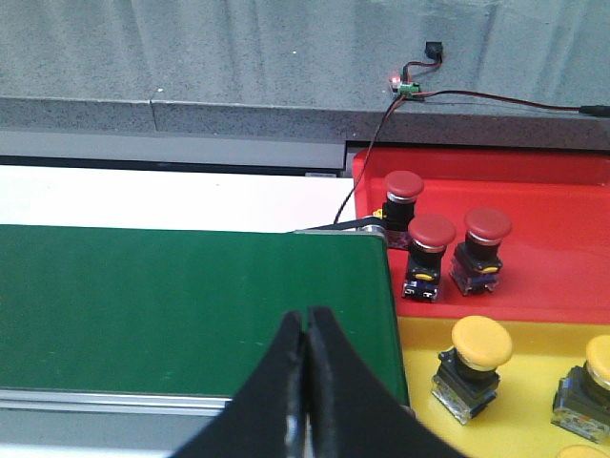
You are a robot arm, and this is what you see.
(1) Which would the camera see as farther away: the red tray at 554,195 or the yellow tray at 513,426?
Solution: The red tray is further away.
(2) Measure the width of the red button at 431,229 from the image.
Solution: Close to 3.7 cm.
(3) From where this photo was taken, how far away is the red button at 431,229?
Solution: Approximately 38.5 cm.
